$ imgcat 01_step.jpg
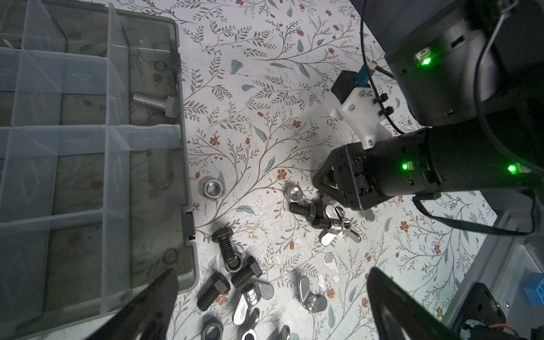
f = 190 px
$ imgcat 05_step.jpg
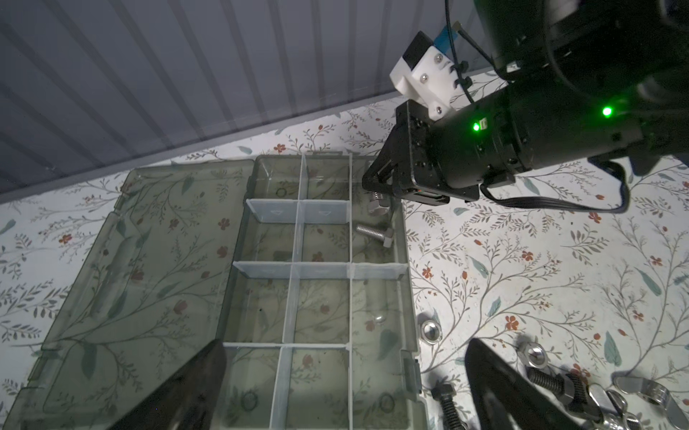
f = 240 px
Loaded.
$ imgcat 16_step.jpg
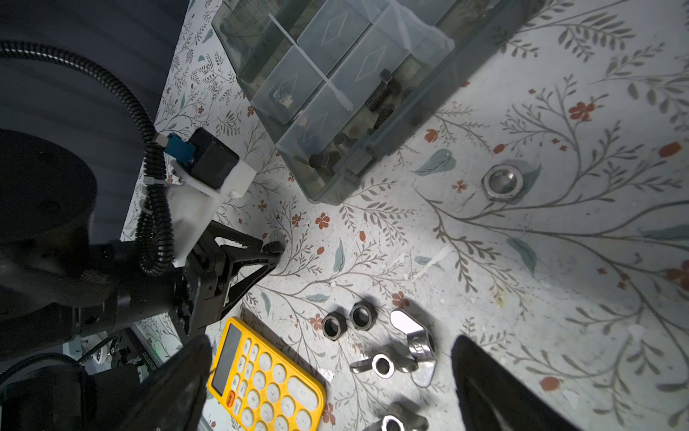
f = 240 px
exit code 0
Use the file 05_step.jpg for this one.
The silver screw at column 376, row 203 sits 26.5 centimetres from the gripper's fingertips.
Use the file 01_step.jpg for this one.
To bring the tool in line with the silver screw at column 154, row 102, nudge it left.
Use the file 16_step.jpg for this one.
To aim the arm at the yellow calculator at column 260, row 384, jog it 7.1 centimetres left and 17.5 centimetres down.
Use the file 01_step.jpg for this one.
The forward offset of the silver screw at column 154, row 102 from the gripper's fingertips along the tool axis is 19.3 centimetres.
